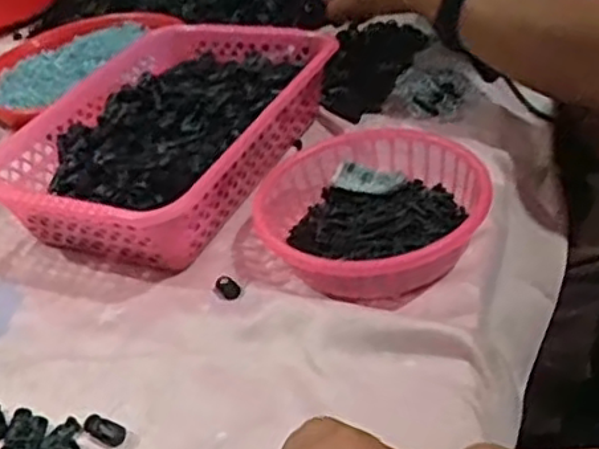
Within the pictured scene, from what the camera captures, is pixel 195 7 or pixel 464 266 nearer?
pixel 464 266

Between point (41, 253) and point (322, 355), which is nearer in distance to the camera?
point (322, 355)

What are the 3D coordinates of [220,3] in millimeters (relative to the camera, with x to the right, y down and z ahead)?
(-90, -253, 921)

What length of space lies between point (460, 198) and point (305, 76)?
180 mm

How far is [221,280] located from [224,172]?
0.088 metres

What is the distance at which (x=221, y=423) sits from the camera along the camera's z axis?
1.580ft

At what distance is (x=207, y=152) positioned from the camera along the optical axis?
630 millimetres

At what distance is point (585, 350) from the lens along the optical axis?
651 mm

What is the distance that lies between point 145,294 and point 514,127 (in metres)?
0.353

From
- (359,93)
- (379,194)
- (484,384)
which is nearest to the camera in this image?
(484,384)

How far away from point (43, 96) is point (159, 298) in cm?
37.8

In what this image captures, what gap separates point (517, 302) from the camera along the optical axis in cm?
65.5

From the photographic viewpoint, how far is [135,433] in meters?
0.485

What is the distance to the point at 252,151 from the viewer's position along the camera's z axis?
0.642m

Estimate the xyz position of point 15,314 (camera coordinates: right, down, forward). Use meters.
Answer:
(-0.217, 0.069, 0.596)

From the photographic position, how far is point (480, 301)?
1.781 ft

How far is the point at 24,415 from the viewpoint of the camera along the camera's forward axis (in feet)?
1.658

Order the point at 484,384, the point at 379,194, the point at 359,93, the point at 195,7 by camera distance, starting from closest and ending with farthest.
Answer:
the point at 484,384 < the point at 379,194 < the point at 359,93 < the point at 195,7

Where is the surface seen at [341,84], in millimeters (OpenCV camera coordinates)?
(40, -135, 767)

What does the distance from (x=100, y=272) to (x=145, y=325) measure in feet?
0.282

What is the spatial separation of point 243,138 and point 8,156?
0.205m

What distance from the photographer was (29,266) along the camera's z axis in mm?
643

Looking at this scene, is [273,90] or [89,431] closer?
[89,431]
